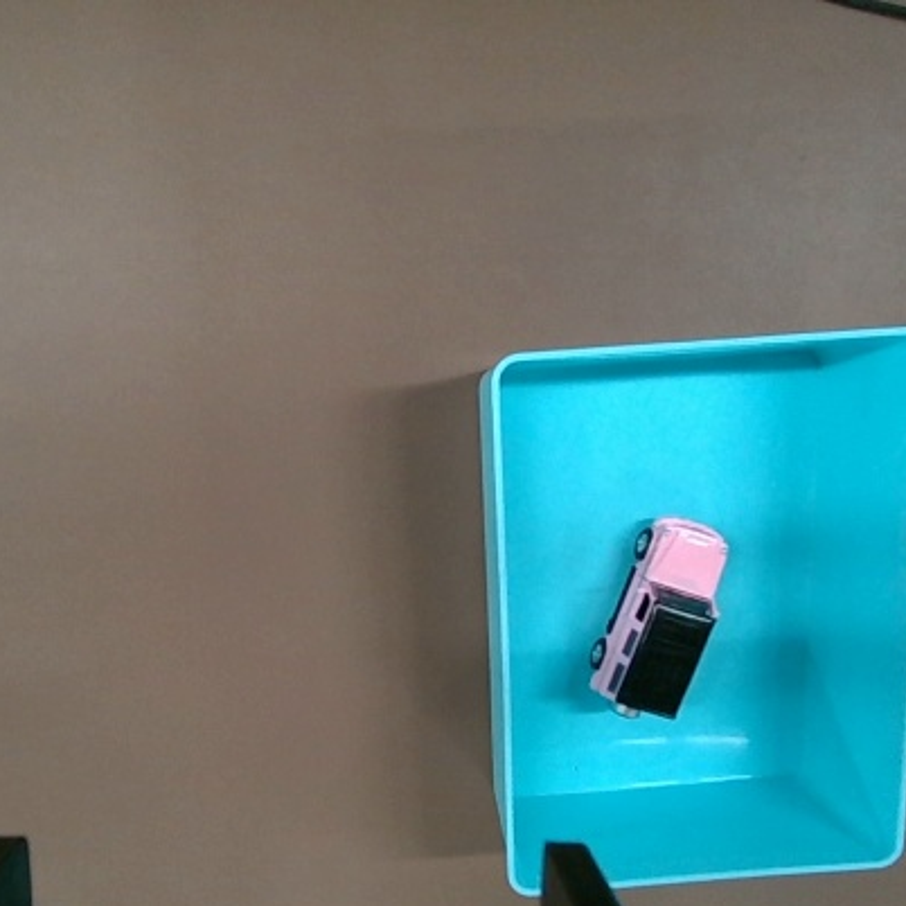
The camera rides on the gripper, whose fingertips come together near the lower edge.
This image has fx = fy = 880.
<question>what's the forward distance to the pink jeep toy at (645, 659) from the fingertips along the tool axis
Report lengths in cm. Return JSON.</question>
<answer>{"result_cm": 37.5}</answer>
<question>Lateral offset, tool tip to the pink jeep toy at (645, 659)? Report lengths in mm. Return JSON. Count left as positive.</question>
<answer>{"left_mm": -198}</answer>
